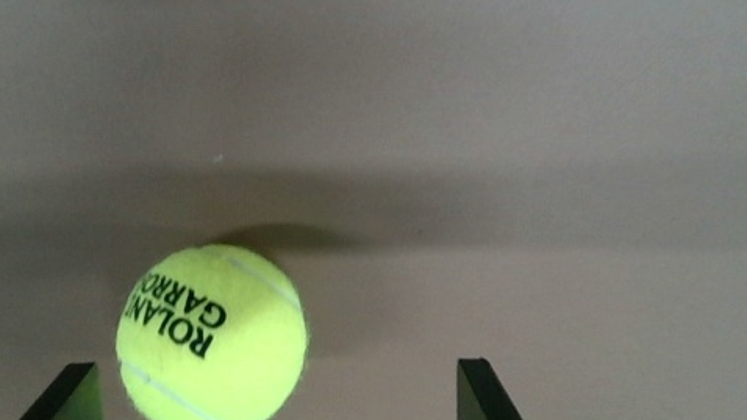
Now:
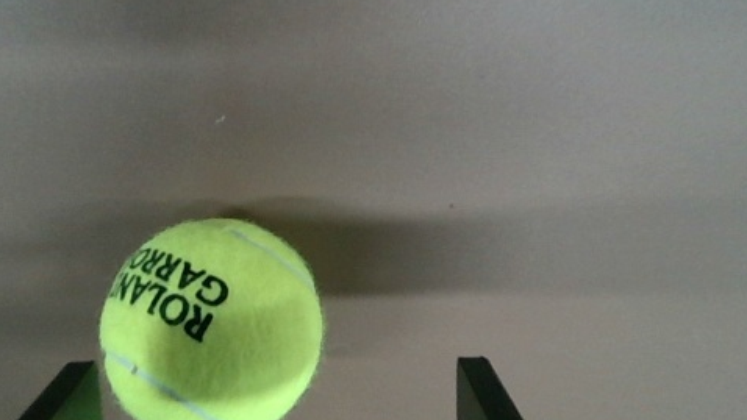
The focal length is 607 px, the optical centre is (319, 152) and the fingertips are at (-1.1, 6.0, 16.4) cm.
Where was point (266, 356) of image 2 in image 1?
[257, 369]
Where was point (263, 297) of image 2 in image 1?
[255, 320]
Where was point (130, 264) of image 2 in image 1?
[142, 287]
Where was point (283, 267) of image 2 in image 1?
[273, 291]
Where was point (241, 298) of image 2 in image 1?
[236, 322]
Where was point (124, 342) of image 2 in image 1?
[138, 356]
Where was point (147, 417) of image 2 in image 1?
[158, 418]
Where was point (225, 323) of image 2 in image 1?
[223, 342]
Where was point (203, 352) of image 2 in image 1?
[205, 366]
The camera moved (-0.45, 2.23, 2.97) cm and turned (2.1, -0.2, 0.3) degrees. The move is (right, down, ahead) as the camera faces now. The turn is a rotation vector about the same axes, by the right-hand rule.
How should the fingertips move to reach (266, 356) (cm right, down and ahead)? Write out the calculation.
In image 1: (257, 369)
Lens distortion: small
With the camera's turn undone = (257, 369) rotated by (-2.1, 0.2, -0.3) degrees = (260, 395)
Disparity in y = 395 - 356 = 39 px
Pixels from centre = 395 - 152 = 243 px
Depth = (focal length * move down - pixels from centre * move ahead) / disparity = (607 * 2.23 - 243 * 2.97) / 39 = (1353.61 - 721.71) / 39 = 631.9 / 39 = 16.2 cm
Right of the camera = (x - centre x) * depth / focal length = (266 - 319) * 16.2 / 607 = -1.4 cm
Down from the camera = (y - centre y) * depth / focal length = (356 - 152) * 16.2 / 607 = 5.4 cm
Offset = (right, down, depth) - fingertips = (-1.4, 5.4, 16.2) - (-1.1, 6.0, 16.4) = (-0.3, -0.6, -0.2) cm
Would closing now pinch that exact spot? yes
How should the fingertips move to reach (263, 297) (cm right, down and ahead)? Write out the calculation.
In image 1: (255, 320)
Lens distortion: small
With the camera's turn undone = (255, 320) rotated by (-2.1, 0.2, -0.3) degrees = (257, 344)
Disparity in y = 344 - 297 = 47 px
Pixels from centre = 344 - 152 = 192 px
Depth = (focal length * move down - pixels from centre * move ahead) / disparity = (607 * 2.23 - 192 * 2.97) / 47 = (1353.61 - 570.24) / 47 = 783.37 / 47 = 16.7 cm
Right of the camera = (x - centre x) * depth / focal length = (263 - 319) * 16.7 / 607 = -1.5 cm
Down from the camera = (y - centre y) * depth / focal length = (297 - 152) * 16.7 / 607 = 4.0 cm
Offset = (right, down, depth) - fingertips = (-1.5, 4.0, 16.7) - (-1.1, 6.0, 16.4) = (-0.4, -2.0, 0.3) cm
Would closing now pinch that exact spot? no
